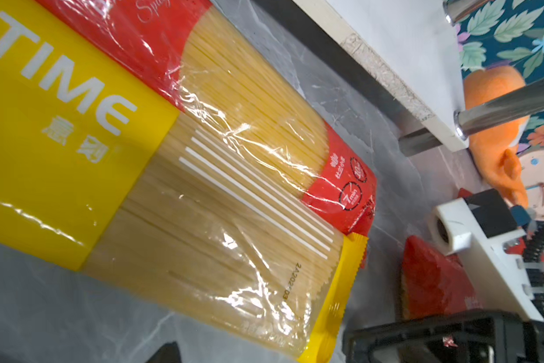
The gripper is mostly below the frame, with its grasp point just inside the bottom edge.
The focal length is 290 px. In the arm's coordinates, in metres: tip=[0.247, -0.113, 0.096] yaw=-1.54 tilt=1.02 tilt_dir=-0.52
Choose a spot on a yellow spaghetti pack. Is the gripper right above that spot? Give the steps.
Yellow spaghetti pack: pixel (41, 150)
Where the gripper would land: (185, 340)
Error right in the picture ~ -0.076 m
Error up in the picture ~ 0.070 m
Picture right, in the arm's axes = (cos(yaw), sin(yaw)) = (cos(-1.54), sin(-1.54)) = (0.031, -1.000)
Picture up, in the arm's axes = (-sin(yaw), cos(yaw)) = (1.000, 0.031)
Move = error right * picture right + error up * picture up = -0.076 * (0.031, -1.000) + 0.070 * (1.000, 0.031) = (0.068, 0.078) m
New position = tip + move = (0.247, -0.113) + (0.068, 0.078) = (0.315, -0.035) m
Length of the move = sqrt(0.068**2 + 0.078**2) = 0.103 m
Lined up (within 0.02 m)? 0.103 >= 0.02, so no
